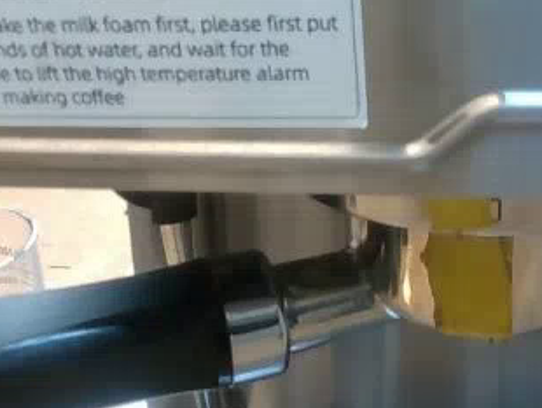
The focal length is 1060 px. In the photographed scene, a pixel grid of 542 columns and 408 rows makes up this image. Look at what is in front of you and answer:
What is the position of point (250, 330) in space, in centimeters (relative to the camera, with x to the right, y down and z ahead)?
(-0.4, 2.6, 21.7)

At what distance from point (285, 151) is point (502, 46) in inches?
1.37

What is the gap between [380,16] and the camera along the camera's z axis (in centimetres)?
14.5

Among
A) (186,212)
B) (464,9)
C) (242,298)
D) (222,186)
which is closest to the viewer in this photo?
(464,9)

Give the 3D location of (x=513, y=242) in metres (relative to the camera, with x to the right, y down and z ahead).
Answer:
(0.045, 0.007, 0.195)

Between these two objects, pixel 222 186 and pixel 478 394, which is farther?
pixel 478 394

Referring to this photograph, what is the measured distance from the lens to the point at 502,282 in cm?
20.0

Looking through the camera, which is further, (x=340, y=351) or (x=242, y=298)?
(x=340, y=351)

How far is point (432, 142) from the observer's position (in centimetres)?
15.3

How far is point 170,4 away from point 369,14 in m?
0.03

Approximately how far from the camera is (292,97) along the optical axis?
15.4cm

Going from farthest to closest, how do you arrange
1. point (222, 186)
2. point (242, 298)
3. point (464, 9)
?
point (242, 298), point (222, 186), point (464, 9)

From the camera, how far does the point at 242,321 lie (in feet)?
0.71

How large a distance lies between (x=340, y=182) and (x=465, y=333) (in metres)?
0.06

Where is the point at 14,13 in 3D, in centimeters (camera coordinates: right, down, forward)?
(-3.5, -2.6, 15.5)

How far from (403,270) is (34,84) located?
0.09 m

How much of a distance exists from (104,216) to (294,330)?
0.43m

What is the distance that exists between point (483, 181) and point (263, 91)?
0.113 feet

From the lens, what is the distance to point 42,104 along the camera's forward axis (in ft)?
0.53

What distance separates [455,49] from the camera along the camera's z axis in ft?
0.48

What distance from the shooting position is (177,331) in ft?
0.70

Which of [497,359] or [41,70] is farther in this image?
[497,359]

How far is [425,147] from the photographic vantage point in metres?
0.15
